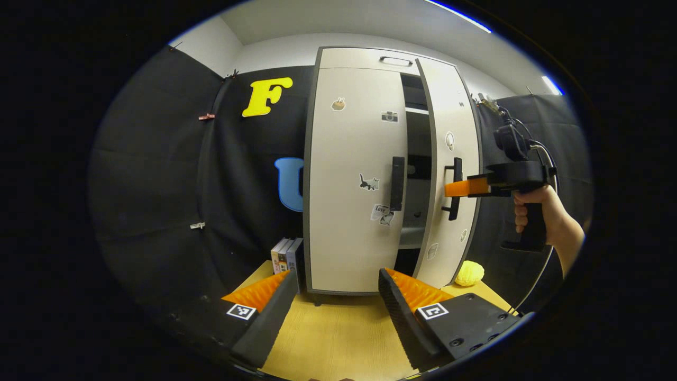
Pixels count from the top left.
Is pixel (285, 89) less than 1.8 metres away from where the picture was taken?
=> yep
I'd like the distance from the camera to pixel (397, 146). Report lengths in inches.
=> Roughly 16 inches.
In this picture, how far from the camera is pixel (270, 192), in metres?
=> It's about 0.85 metres away.
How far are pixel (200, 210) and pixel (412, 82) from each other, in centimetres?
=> Approximately 126 centimetres.
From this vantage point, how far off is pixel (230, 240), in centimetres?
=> It's about 87 centimetres away.
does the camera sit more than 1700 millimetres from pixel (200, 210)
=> nope
